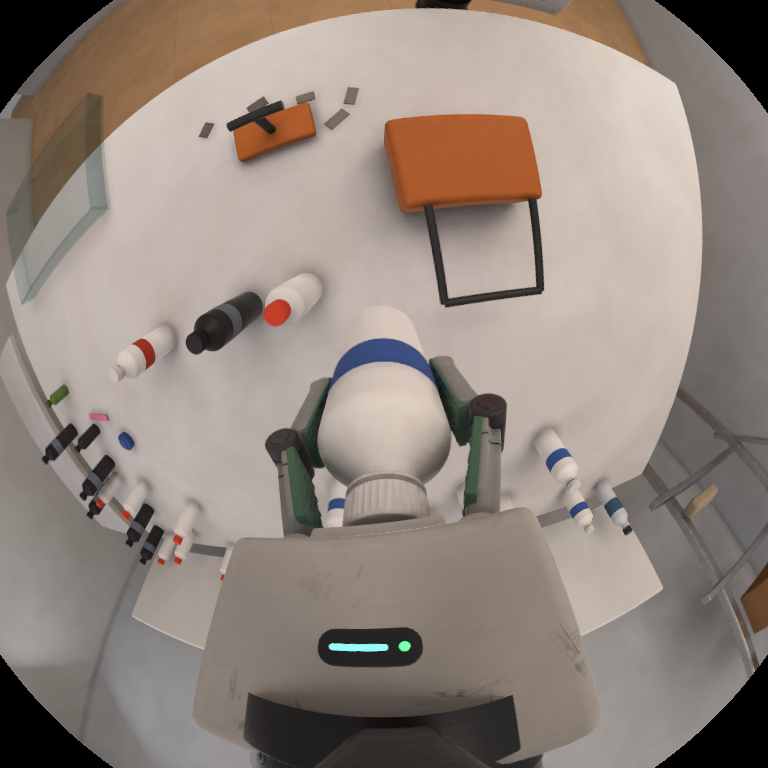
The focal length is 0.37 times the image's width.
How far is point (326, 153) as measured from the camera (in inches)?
12.84

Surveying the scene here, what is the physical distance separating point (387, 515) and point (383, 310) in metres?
0.152

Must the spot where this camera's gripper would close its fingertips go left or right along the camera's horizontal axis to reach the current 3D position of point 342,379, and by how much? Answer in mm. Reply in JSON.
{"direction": "left", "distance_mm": 18}

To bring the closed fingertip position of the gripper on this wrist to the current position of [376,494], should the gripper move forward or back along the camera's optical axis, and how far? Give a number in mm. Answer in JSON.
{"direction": "back", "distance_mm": 80}

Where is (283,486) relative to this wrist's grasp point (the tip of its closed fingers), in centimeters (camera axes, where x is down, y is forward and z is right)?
(3.5, -5.6, -4.0)

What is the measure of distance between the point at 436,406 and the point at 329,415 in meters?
0.041

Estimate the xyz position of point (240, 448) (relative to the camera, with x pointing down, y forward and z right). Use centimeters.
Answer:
(15.5, 60.8, -34.4)

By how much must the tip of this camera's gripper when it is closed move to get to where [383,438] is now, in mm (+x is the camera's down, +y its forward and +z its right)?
(13, -63, 0)

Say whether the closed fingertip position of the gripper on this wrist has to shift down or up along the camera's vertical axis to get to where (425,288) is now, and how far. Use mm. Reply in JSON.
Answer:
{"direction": "up", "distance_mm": 161}

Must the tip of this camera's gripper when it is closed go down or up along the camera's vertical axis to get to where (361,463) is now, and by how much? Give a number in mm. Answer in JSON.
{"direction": "down", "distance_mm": 22}

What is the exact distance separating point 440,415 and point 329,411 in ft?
0.138

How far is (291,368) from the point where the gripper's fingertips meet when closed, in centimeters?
39.1

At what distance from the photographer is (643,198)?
318 millimetres

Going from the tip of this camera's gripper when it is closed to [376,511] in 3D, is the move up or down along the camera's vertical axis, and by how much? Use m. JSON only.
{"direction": "down", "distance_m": 0.029}

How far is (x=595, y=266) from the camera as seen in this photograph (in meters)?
0.407

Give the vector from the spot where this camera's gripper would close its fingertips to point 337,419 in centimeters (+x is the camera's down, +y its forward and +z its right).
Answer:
(0.7, -5.7, -1.7)

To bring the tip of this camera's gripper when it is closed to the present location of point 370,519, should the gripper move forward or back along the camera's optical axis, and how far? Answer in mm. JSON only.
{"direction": "back", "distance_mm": 85}

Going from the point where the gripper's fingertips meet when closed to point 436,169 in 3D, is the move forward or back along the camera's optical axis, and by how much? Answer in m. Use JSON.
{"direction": "forward", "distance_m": 0.117}

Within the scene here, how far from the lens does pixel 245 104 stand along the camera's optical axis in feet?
0.857

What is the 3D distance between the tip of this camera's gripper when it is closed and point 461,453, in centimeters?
52.0
